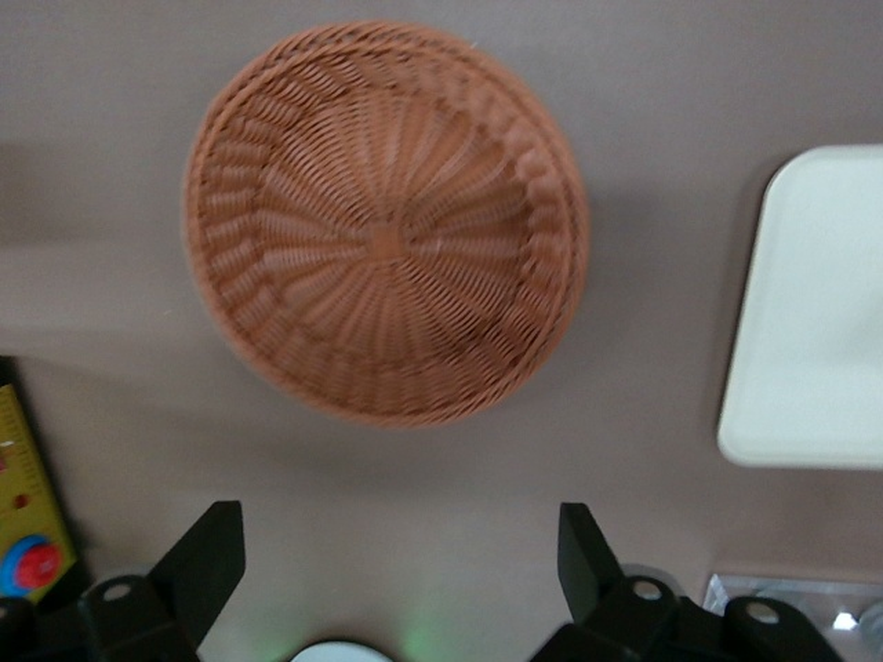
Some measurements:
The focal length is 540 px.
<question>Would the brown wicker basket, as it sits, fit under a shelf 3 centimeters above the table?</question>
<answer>no</answer>
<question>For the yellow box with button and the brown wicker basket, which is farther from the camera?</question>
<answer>The farther one is the yellow box with button.</answer>
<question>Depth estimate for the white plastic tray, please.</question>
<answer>Roughly 45 centimeters.</answer>
